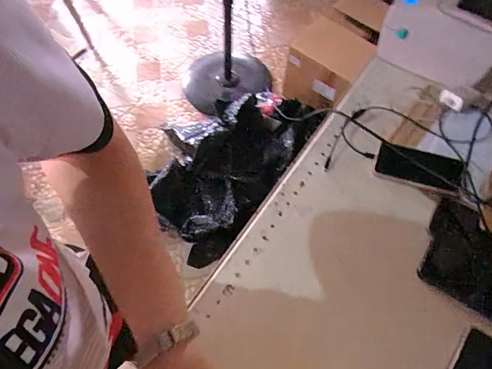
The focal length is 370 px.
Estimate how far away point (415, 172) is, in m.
0.653
